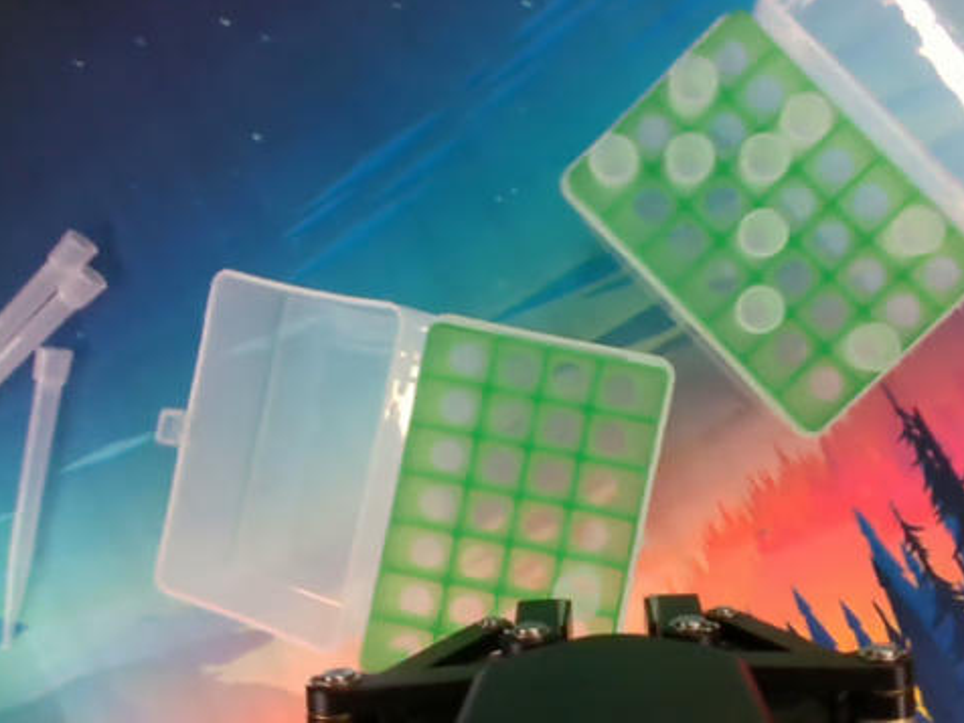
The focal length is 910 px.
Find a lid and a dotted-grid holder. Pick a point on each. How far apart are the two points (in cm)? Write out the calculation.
Lid: at (284, 436), depth ≈ 44.7 cm
Dotted-grid holder: at (740, 193), depth ≈ 30.5 cm
Difference across the image ≈ 22.3 cm
Depth difference = 44.7 − 30.5 = 14.2 cm
Distance = √(difference across the image² + depth difference²) = √(22.3² + 14.2²) = 26.4 cm
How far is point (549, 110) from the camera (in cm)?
44.3
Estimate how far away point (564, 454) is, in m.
0.31
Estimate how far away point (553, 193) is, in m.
0.44
